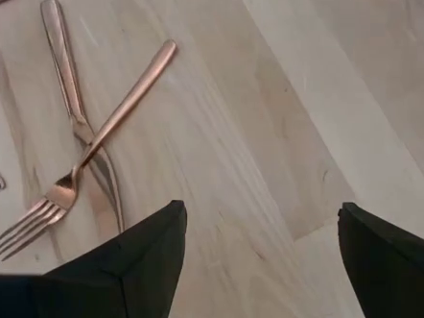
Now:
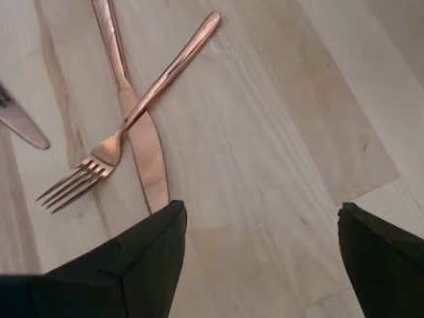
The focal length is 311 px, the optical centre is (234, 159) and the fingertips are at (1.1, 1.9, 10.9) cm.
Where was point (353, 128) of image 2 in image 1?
[312, 157]
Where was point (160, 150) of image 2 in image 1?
[116, 187]
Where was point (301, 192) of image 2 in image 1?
[259, 225]
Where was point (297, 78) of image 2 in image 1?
[254, 105]
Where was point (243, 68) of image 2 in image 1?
[199, 97]
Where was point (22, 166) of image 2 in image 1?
out of view
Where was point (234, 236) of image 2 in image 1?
[192, 274]
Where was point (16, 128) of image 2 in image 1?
out of view
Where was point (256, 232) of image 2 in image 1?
[213, 269]
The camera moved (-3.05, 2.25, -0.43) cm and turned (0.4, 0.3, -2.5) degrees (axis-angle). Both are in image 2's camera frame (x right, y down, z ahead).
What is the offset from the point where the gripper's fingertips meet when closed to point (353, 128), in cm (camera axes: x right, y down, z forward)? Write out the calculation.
Same point in image 1: (312, 157)
Lens distortion: small
With the camera's turn undone = (312, 157) rotated by (-0.4, -0.3, 2.5) degrees = (310, 163)
Parallax in x = 310 - 353 = -43 px
Pixels from centre = 310 - 234 = 76 px
Depth = (focal length * move right - pixels from centre * move ahead) / parallax = (311 * (-3.05) - 76 * (-0.43)) / (-43) = (-948.55 - (-32.68)) / (-43) = -915.87 / (-43) = 21.3 cm
Right of the camera = (x - centre x) * depth / focal length = (353 - 234) * 21.3 / 311 = 8.2 cm
Down from the camera = (y - centre y) * depth / focal length = (128 - 159) * 21.3 / 311 = -2.1 cm
Offset = (right, down, depth) - fingertips = (8.2, -2.1, 21.3) - (1.1, 1.9, 10.9) = (7.1, -4.0, 10.4) cm
Between the fingers? no
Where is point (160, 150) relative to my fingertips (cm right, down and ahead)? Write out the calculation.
Same point in image 1: (116, 187)
Lens distortion: small
With the camera's turn undone = (116, 187) rotated by (-0.4, -0.3, 2.5) degrees = (113, 184)
Parallax in x = 113 - 160 = -47 px
Pixels from centre = 113 - 234 = -121 px
Depth = (focal length * move right - pixels from centre * move ahead) / parallax = (311 * (-3.05) - (-121) * (-0.43)) / (-47) = (-948.55 - 52.03) / (-47) = -1000.58 / (-47) = 21.3 cm
Right of the camera = (x - centre x) * depth / focal length = (160 - 234) * 21.3 / 311 = -5.1 cm
Down from the camera = (y - centre y) * depth / focal length = (150 - 159) * 21.3 / 311 = -0.6 cm
Offset = (right, down, depth) - fingertips = (-5.1, -0.6, 21.3) - (1.1, 1.9, 10.9) = (-6.2, -2.5, 10.4) cm
Between the fingers? no
